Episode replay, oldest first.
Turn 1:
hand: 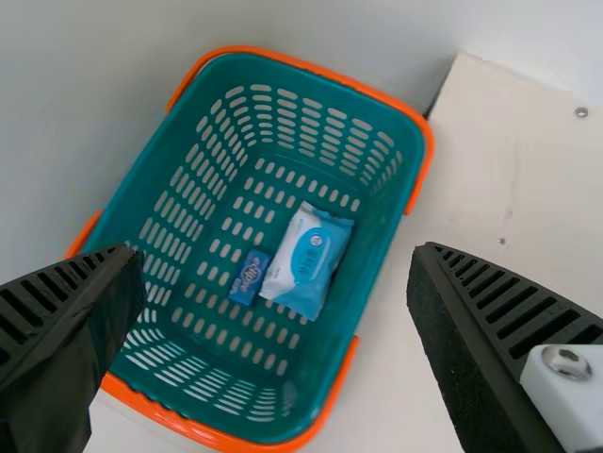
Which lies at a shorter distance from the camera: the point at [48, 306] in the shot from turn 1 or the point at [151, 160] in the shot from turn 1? The point at [48, 306] in the shot from turn 1.
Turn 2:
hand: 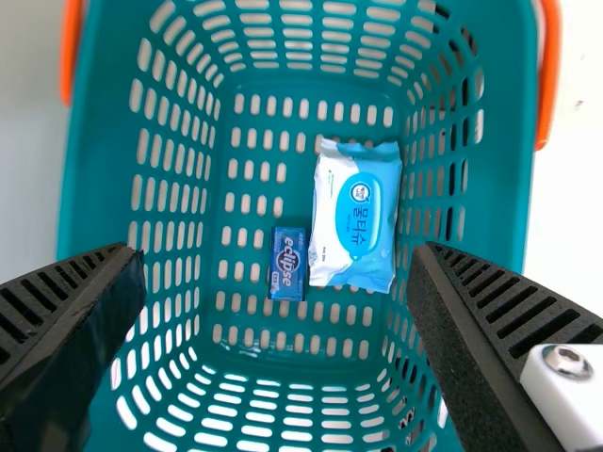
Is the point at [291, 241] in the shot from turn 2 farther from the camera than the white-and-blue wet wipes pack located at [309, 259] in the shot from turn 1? No.
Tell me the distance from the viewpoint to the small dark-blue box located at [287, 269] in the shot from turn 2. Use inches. 15.0 inches.
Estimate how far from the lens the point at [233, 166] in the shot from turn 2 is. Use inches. 16.0 inches.
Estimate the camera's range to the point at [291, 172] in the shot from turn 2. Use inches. 15.9 inches.
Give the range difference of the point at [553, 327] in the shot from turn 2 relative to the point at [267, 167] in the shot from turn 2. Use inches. -12.9 inches.
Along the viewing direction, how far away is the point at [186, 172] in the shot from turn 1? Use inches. 17.4 inches.
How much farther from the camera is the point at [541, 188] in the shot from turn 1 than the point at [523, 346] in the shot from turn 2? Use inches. 13.8 inches.
